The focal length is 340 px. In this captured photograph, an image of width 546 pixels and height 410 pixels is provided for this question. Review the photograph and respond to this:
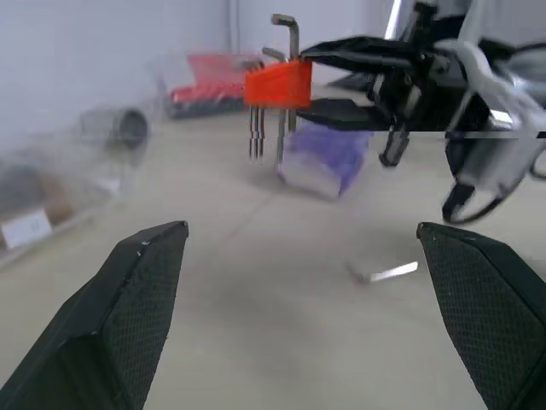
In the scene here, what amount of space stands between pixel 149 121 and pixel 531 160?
46.3 centimetres

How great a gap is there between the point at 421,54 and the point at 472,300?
187 millimetres

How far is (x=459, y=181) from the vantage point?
9.42 inches

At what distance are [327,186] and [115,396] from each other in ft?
1.21

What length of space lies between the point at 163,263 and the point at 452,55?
0.22 metres

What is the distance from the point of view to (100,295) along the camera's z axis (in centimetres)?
6.1

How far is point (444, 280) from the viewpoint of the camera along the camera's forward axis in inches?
3.41

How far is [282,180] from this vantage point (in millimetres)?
444

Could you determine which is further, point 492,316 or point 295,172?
point 295,172

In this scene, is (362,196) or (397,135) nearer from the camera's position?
(397,135)

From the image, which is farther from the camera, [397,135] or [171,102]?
[171,102]

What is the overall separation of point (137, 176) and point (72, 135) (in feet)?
0.49

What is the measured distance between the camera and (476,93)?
0.20 m

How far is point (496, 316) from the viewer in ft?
0.22

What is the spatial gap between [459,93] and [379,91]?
0.05 metres

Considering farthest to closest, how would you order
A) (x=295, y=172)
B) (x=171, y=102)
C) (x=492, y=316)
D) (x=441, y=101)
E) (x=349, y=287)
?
(x=171, y=102) → (x=295, y=172) → (x=349, y=287) → (x=441, y=101) → (x=492, y=316)

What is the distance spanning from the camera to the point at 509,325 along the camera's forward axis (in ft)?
0.21

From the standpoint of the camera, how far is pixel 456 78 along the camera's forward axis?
20.5 cm

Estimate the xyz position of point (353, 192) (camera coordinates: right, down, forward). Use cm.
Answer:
(10.2, -1.9, 43.0)

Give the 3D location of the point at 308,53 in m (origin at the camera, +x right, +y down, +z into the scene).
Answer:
(0.021, -0.093, 0.201)

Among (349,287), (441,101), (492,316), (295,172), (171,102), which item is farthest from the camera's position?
(171,102)

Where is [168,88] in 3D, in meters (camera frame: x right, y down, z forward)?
(-0.179, -0.203, 0.566)

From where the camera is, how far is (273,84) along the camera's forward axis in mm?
206
